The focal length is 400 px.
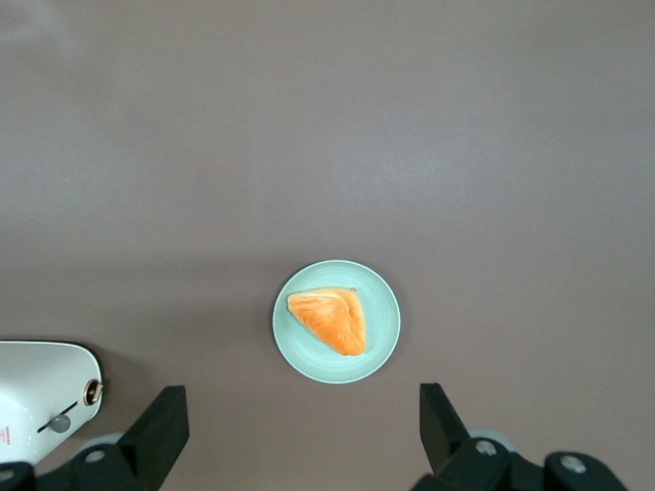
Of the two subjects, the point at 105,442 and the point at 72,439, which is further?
the point at 72,439

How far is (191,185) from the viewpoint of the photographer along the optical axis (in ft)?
2.048

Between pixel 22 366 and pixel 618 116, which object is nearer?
pixel 22 366

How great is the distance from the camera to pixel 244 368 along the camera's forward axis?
0.653 metres

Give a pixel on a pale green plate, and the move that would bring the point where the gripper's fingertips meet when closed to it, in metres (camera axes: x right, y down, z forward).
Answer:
[381,338], offset (0.090, 0.096, 0.486)

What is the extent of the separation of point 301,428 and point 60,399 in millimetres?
361

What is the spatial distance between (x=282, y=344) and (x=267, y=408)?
0.404 ft

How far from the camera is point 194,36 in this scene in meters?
0.604

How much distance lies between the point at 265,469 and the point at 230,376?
0.174m

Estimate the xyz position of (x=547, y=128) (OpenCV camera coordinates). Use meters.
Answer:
(0.342, -0.188, 0.622)

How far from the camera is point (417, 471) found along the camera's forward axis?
2.210ft

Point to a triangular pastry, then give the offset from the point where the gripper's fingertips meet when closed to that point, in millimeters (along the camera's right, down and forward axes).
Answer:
(330, 319), offset (7, 60, 456)

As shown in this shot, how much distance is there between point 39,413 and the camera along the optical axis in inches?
20.09

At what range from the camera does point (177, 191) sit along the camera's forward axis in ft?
2.051

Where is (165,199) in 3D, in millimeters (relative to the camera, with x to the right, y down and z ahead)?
(-265, -74, 626)

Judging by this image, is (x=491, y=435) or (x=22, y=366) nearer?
(x=22, y=366)

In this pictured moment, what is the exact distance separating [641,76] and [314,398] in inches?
28.97

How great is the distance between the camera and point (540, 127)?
62.2 cm

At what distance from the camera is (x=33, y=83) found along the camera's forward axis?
607 mm
